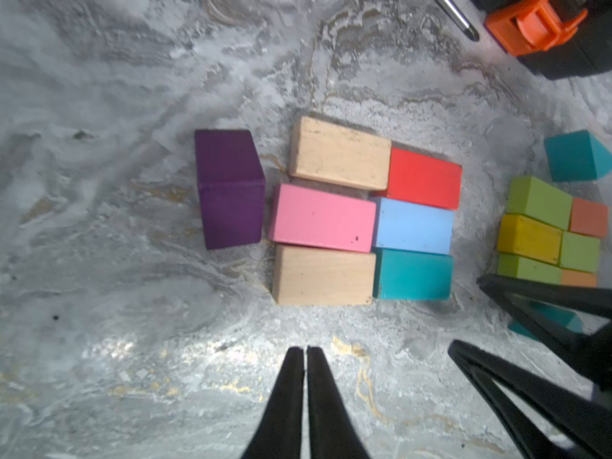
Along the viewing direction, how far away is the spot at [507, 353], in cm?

22.6 centimetres

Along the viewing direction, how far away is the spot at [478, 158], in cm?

20.1 centimetres

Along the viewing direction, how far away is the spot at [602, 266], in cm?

27.1 centimetres

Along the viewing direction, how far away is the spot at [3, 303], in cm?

11.1 centimetres

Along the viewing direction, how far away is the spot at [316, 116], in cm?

15.3 centimetres

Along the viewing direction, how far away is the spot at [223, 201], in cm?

11.5 centimetres

